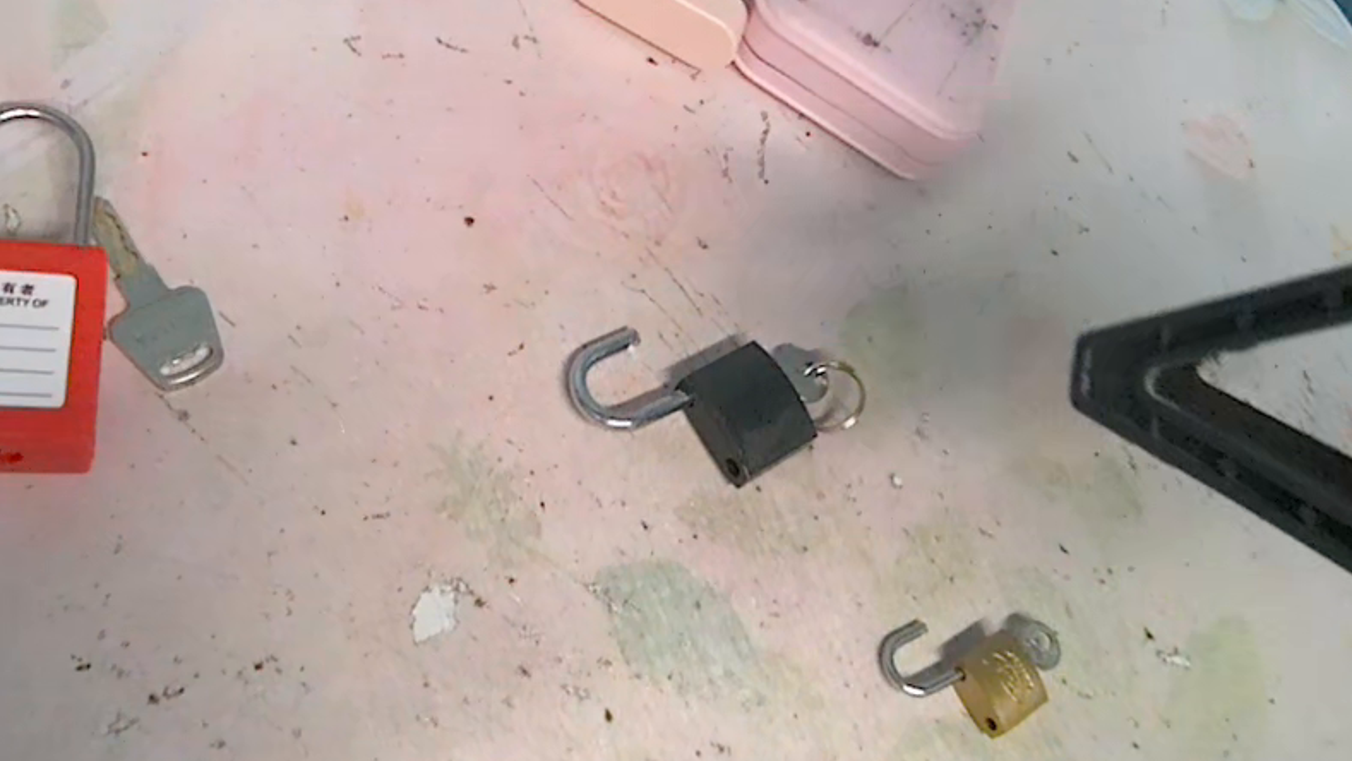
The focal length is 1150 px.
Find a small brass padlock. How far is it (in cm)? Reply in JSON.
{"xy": [998, 662], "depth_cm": 31.5}
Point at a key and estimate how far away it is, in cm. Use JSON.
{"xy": [165, 335], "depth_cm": 28.2}
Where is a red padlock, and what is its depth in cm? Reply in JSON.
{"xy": [4, 299], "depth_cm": 25.4}
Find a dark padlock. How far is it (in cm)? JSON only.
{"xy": [758, 398], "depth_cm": 32.3}
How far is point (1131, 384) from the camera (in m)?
0.23
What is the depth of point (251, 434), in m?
0.28
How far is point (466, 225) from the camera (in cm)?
33.0
